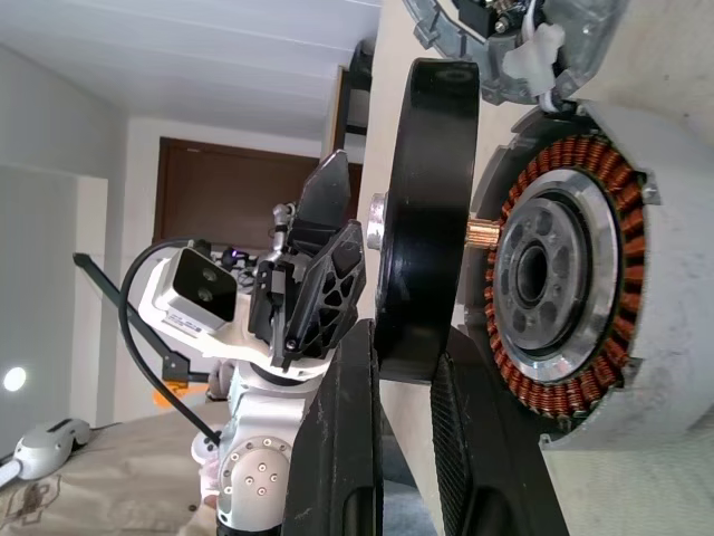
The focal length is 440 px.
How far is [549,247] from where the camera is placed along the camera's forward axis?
118 millimetres

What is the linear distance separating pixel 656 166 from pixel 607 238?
18 mm

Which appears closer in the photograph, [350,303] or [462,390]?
[462,390]

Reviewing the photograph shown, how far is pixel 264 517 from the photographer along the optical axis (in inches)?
10.56

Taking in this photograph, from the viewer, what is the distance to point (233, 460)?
10.67 inches

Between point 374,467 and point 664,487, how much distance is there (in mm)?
88

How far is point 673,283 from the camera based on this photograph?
3.28 inches

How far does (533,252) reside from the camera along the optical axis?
0.127m

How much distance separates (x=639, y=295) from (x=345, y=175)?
186mm

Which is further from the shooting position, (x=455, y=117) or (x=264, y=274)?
(x=264, y=274)

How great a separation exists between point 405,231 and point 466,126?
0.022m

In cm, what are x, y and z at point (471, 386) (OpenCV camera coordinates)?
(2.0, 2.0, 7.2)

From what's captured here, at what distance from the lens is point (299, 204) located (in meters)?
0.256

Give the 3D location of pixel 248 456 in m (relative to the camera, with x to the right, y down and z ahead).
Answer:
(-0.064, 0.118, 0.270)

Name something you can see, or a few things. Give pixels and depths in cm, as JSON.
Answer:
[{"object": "motor housing", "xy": [569, 292], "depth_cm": 10.7}]

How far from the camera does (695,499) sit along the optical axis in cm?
9.6

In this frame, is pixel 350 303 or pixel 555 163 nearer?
pixel 555 163

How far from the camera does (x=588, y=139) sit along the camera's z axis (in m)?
0.110
